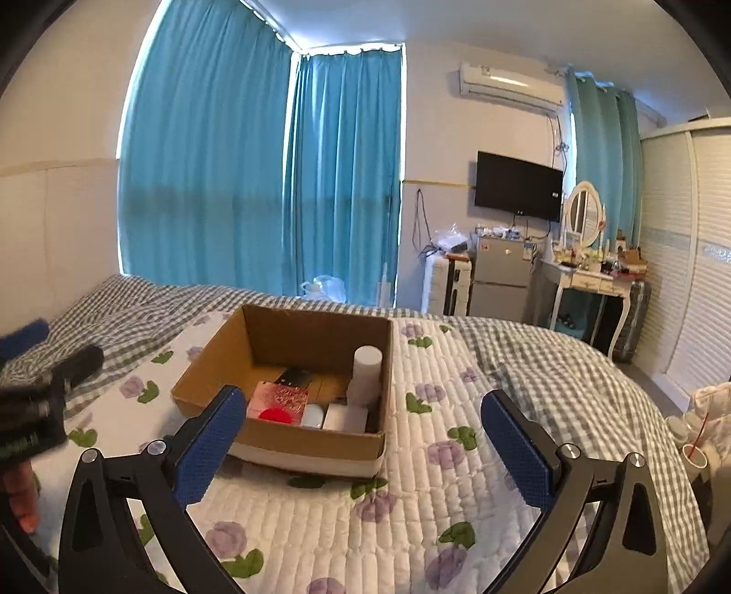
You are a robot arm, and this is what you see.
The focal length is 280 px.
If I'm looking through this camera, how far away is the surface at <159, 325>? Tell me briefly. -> The camera is separated from the surface at <159, 325> by 459 mm.
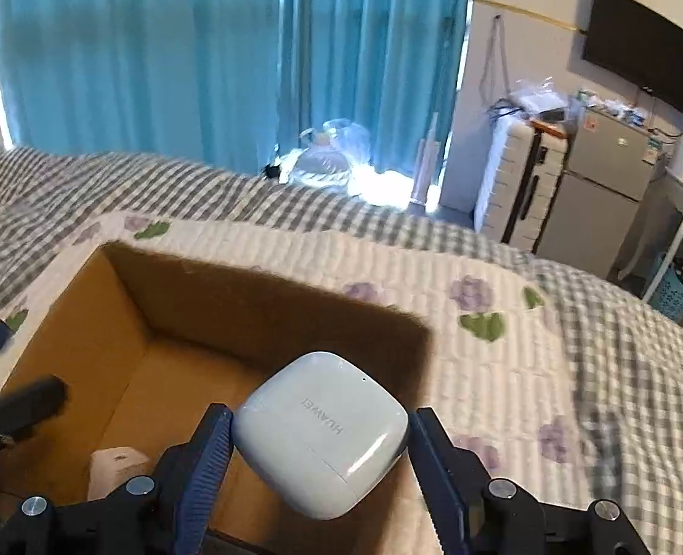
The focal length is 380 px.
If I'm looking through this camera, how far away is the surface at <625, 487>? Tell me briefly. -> The camera is separated from the surface at <625, 487> by 185 mm.
